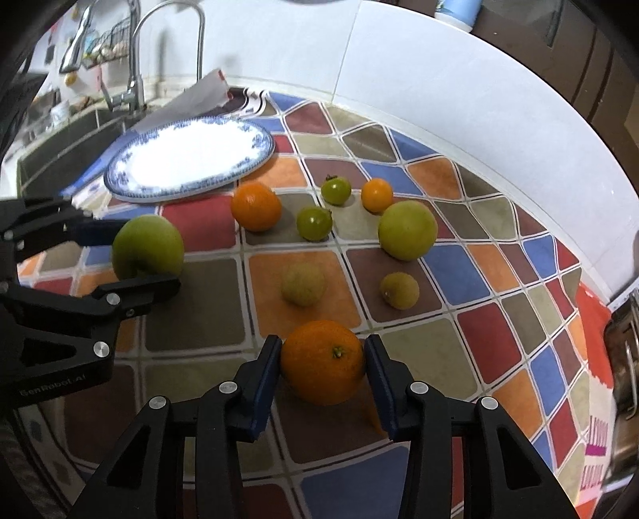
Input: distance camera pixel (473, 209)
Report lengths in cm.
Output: 30.3 cm.
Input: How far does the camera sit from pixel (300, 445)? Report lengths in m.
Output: 0.111 m.
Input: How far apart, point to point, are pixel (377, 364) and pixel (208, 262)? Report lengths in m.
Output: 0.137 m.
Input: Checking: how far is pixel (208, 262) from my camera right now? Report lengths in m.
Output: 0.166 m.
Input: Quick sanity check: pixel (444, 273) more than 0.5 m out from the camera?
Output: No.
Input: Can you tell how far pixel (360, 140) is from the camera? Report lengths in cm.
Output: 32.8 cm.
